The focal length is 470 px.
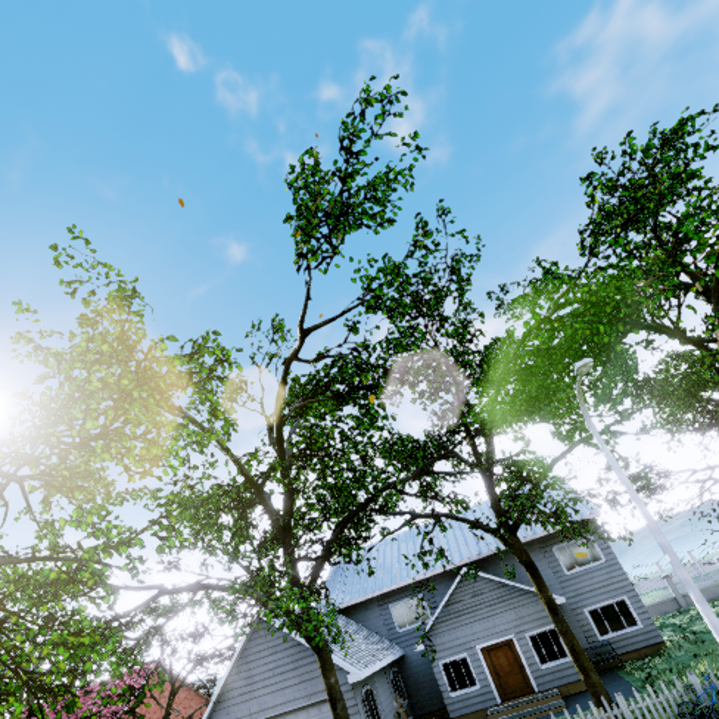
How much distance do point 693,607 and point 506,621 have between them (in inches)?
689

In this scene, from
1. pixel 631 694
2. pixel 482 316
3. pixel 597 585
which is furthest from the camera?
pixel 597 585

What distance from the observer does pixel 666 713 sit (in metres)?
13.5

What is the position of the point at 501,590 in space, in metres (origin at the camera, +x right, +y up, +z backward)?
(6.38, -10.57, -21.15)

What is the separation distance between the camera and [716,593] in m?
30.7

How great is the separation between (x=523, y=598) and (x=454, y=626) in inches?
132

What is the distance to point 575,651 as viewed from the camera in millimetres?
15511

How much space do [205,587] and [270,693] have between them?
7.41 metres

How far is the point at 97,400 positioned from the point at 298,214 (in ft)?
20.1

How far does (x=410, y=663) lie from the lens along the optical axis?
23.3m

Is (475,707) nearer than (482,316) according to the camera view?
No

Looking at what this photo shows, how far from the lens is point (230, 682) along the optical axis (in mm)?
17738

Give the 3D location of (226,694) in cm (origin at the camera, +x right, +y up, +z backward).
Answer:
(-538, -1351, -1757)

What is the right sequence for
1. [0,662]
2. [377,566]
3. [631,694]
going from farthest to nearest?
[377,566]
[631,694]
[0,662]

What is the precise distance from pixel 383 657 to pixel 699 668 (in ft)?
38.3

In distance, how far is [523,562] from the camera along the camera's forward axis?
1696cm

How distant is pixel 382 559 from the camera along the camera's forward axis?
28.1 metres

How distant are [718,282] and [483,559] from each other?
17.0 metres

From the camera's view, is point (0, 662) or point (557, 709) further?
point (557, 709)

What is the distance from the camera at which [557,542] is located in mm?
24046

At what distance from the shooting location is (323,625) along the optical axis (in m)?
10.3

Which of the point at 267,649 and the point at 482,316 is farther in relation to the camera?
the point at 267,649

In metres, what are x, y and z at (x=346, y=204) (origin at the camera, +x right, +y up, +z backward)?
(-0.32, 3.31, -10.53)
